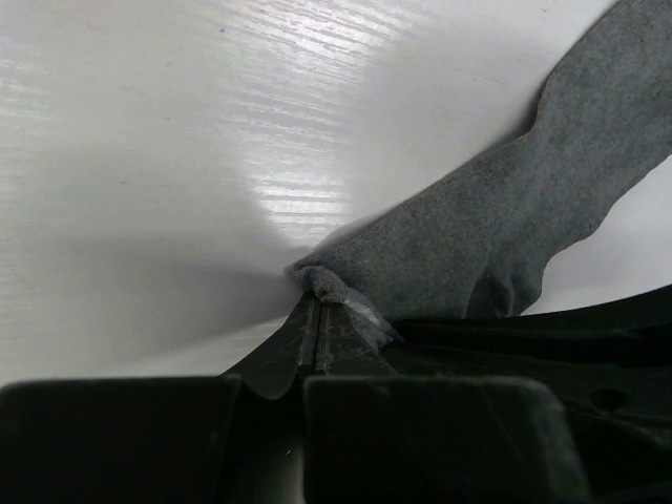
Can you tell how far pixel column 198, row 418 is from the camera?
It's roughly 3.2 centimetres from the lens.
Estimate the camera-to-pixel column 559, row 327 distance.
About 14.4 centimetres.
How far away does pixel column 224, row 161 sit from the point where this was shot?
Close to 11.4 centimetres.
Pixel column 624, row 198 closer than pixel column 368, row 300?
No.
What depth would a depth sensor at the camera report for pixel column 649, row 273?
Roughly 25.5 centimetres from the viewpoint.
